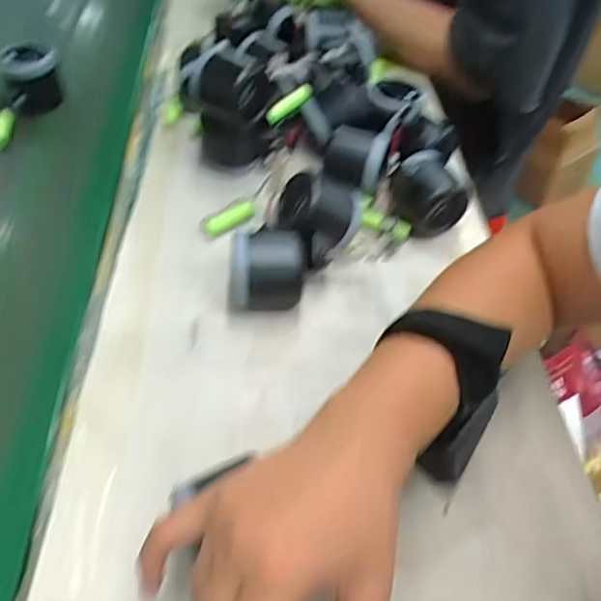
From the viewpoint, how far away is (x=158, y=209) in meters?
0.524

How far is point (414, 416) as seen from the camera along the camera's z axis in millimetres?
284

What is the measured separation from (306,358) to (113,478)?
0.512ft

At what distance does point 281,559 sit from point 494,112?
1.933 feet

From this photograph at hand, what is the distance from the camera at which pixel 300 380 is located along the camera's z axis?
0.398 meters

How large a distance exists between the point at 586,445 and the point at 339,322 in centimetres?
61.4

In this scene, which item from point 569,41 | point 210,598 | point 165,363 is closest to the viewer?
point 210,598

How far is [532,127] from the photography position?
0.748 meters

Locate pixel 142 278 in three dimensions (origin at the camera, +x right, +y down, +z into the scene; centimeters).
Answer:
(-13.2, -1.8, 45.5)

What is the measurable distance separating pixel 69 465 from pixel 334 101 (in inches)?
15.81

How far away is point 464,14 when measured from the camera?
23.81 inches

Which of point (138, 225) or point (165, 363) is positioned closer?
point (165, 363)

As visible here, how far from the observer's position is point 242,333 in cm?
42.4

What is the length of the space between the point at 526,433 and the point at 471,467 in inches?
1.99

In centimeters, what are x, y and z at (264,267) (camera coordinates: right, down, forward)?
(-2.7, -2.5, 41.0)

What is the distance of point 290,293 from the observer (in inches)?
16.60

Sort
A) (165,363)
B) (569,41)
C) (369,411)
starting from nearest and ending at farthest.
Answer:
(369,411) < (165,363) < (569,41)

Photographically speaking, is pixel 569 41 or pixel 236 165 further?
pixel 569 41

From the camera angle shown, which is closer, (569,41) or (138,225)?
(138,225)

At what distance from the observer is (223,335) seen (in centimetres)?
42.5

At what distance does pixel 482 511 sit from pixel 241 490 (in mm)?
172

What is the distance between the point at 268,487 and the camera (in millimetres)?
239

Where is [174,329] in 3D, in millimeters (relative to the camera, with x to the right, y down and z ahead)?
(-99, 22, 430)
